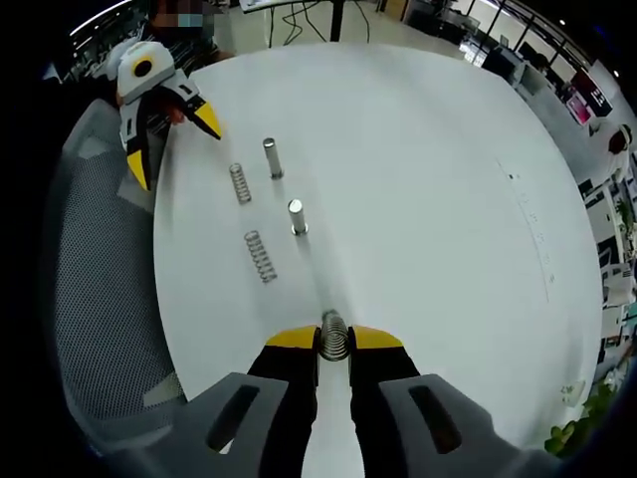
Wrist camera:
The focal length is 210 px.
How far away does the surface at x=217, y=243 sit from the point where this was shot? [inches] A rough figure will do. 8 inches
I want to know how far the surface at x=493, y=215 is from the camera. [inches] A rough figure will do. 10 inches
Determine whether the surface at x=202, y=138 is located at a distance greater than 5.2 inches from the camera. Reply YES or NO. YES
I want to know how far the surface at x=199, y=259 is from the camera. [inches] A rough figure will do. 8 inches
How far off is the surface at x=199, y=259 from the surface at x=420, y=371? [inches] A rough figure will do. 11 inches
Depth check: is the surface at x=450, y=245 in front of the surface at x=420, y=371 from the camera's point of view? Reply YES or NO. NO
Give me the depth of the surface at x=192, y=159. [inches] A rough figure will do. 10 inches
